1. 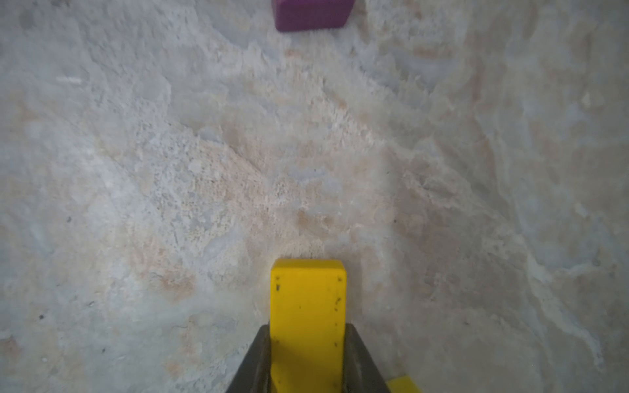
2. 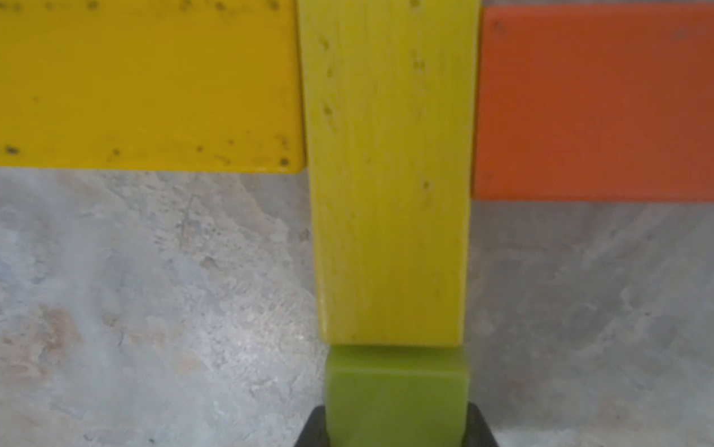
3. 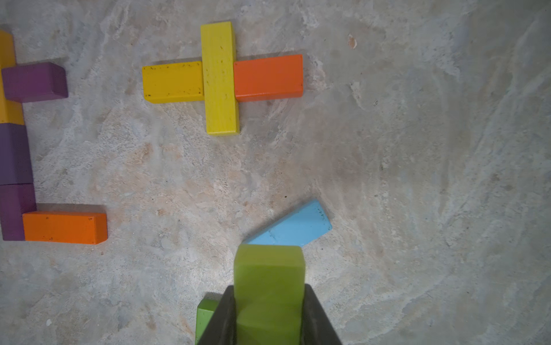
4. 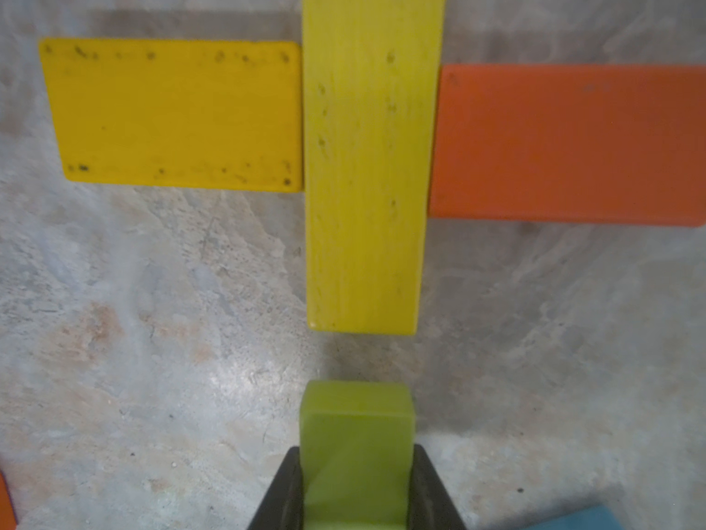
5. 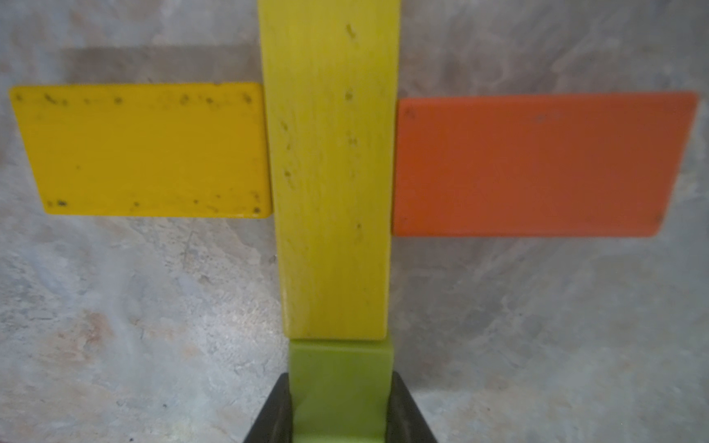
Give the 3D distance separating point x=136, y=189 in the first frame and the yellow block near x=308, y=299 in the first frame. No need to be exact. 8 cm
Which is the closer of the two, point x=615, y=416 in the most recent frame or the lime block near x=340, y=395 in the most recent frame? the lime block near x=340, y=395 in the most recent frame
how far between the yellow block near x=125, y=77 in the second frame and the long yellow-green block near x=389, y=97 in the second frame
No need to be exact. 5 cm
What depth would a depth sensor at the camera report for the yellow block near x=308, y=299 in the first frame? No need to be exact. 8 cm
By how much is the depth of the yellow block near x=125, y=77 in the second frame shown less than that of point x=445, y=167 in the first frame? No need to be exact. 4 cm
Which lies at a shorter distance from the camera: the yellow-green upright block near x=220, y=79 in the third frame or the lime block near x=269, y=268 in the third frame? the lime block
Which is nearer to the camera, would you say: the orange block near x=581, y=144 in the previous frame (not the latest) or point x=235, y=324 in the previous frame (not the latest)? the orange block near x=581, y=144 in the previous frame (not the latest)
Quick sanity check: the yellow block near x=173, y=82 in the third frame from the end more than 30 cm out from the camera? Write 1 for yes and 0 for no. 0
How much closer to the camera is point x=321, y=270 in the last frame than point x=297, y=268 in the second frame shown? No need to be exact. 2 cm
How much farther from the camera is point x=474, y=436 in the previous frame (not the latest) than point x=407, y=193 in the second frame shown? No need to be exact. 4 cm
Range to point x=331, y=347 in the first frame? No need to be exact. 8 cm
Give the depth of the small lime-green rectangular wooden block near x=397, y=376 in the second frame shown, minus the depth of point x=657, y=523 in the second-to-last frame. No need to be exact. -3 cm
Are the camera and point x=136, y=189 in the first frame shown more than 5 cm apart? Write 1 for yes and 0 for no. 1
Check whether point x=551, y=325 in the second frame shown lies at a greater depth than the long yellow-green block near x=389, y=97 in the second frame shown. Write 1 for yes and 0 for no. 1
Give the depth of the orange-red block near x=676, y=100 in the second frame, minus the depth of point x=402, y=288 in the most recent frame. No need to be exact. -3 cm
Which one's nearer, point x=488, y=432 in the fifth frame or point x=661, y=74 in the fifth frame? point x=661, y=74 in the fifth frame
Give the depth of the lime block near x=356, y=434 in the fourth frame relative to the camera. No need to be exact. 7 cm
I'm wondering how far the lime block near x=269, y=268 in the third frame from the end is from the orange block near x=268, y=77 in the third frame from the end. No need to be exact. 15 cm
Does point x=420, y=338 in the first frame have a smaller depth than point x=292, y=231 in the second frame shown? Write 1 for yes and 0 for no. 0
